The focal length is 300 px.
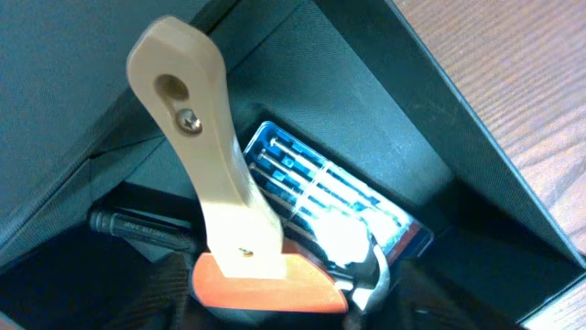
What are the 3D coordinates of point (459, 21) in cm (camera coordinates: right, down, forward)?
(10.0, -8.8, 17.9)

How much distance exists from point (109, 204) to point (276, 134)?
0.108 meters

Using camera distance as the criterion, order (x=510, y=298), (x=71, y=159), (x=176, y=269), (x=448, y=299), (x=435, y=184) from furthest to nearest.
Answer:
(x=435, y=184), (x=510, y=298), (x=71, y=159), (x=176, y=269), (x=448, y=299)

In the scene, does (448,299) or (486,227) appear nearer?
(448,299)

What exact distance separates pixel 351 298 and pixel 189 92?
148 mm

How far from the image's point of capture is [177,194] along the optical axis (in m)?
0.197

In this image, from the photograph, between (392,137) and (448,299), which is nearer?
(448,299)

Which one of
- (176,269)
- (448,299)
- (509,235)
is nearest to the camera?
(448,299)

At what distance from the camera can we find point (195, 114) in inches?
3.47

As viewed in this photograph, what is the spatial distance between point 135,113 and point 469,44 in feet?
0.626

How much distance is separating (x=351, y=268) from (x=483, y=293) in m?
0.071

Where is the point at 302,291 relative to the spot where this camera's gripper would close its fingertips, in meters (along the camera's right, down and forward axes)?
(0.005, 0.033, 0.064)

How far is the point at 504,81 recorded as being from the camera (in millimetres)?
188

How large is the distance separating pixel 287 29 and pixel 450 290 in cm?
15.8

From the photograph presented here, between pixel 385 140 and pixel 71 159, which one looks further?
pixel 385 140

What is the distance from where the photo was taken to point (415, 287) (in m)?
0.085

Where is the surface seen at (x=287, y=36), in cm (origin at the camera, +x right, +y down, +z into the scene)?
(-0.5, -7.7, 17.7)

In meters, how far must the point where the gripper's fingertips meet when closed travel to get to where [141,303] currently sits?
0.044

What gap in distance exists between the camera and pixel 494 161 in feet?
0.410

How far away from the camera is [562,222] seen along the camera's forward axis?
0.211 meters

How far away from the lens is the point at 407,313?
8.9 centimetres

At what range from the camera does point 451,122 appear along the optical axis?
0.434 feet

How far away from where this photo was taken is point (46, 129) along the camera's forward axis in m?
0.186

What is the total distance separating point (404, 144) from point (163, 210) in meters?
0.163

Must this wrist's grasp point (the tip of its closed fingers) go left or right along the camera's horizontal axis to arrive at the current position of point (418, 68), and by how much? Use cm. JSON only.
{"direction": "right", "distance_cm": 5.1}

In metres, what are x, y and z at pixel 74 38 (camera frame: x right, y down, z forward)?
(-0.131, -0.075, 0.175)

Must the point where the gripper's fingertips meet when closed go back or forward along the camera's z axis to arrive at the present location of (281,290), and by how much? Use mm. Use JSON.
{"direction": "forward", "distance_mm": 63}
